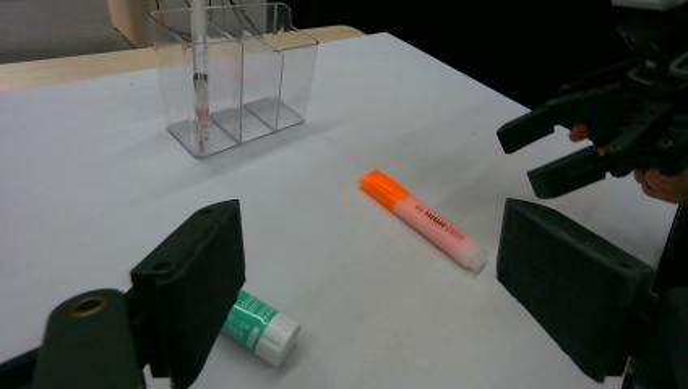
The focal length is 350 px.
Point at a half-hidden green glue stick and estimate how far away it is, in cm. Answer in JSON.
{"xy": [257, 326], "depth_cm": 18.7}
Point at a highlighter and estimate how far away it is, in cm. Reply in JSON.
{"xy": [456, 243], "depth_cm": 27.5}
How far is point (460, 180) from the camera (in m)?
0.361
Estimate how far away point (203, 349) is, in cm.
7.2
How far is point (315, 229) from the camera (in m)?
0.274
